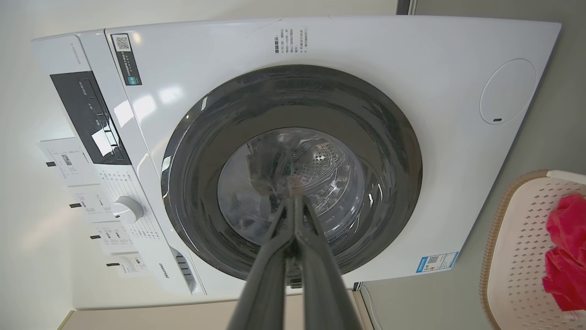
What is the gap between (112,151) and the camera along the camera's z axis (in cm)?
36.4

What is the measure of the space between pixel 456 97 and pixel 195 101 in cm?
39.6

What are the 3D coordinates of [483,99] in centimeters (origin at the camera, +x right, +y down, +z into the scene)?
(30.1, -10.6, 34.0)

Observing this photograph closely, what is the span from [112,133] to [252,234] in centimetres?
31.6

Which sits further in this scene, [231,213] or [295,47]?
[231,213]

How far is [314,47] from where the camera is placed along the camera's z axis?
294 millimetres

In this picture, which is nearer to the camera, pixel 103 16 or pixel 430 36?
pixel 430 36

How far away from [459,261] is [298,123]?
573 millimetres

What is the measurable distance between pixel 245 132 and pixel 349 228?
0.294 metres

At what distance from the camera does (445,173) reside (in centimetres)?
40.5

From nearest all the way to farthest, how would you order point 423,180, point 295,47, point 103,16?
point 295,47 → point 423,180 → point 103,16

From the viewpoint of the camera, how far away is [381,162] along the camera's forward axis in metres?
0.366

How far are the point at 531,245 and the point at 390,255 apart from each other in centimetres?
25.0

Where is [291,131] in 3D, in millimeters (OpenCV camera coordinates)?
(-2, -59, 383)

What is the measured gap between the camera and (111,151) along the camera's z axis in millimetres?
365

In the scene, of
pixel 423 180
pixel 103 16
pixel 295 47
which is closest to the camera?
pixel 295 47

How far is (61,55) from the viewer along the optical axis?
0.955 feet

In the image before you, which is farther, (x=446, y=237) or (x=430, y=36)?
(x=446, y=237)

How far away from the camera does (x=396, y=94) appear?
0.329 m

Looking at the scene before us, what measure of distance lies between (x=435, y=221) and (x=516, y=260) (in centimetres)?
14.1

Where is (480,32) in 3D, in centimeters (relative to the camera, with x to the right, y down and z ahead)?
(26.1, -18.6, 29.4)

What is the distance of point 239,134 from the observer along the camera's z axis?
342 mm

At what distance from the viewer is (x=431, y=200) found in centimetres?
43.5
